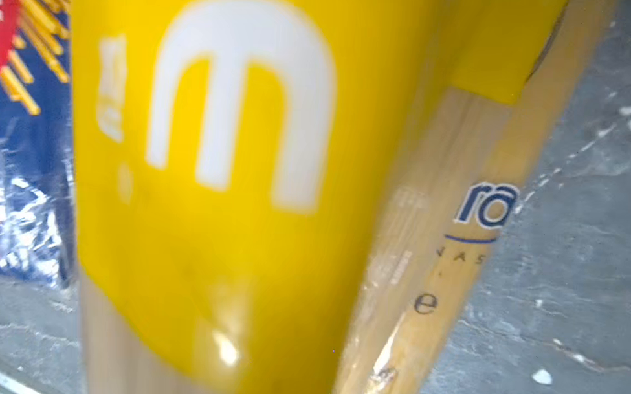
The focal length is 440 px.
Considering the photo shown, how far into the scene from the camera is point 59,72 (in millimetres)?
154

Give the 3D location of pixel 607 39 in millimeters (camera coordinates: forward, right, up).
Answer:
(213, 106, 55)

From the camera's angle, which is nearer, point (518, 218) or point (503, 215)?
point (503, 215)

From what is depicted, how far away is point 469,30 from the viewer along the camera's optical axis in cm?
16.0

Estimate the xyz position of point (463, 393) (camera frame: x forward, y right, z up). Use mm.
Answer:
(250, 72, -96)

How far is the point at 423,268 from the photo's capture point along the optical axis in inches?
7.77

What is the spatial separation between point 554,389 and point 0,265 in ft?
0.889

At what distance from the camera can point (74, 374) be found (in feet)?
0.836

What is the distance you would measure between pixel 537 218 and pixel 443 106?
0.295 feet

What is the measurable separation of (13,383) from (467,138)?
311mm

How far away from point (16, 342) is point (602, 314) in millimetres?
328

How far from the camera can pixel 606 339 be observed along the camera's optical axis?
242 millimetres

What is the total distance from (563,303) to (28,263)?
246mm

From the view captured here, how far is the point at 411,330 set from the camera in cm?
20.9

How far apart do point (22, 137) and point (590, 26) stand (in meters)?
0.211

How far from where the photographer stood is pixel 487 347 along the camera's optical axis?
24.4 centimetres

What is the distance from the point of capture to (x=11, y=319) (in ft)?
0.810

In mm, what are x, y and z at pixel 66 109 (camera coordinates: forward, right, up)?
(157, -99, 34)

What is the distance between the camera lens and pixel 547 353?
9.61 inches
